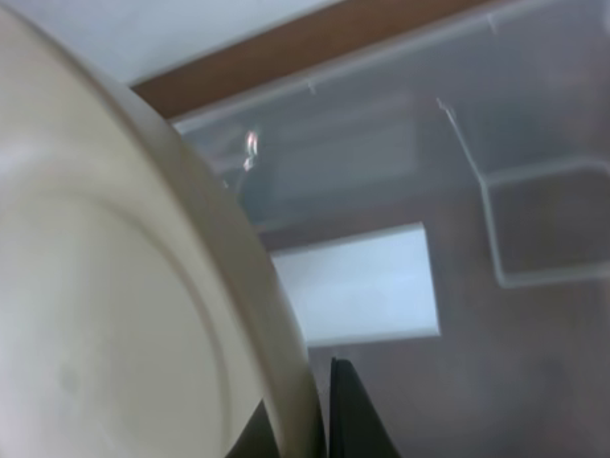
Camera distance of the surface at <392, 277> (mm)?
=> Approx. 297 mm.
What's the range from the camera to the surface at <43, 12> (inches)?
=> Approx. 16.2 in.
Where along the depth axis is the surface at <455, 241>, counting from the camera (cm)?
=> Approx. 28.5 cm.
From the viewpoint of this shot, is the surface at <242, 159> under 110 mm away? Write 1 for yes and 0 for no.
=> 0
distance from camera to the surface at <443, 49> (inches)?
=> Approx. 7.1 in.
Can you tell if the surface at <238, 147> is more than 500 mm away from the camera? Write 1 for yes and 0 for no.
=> 0
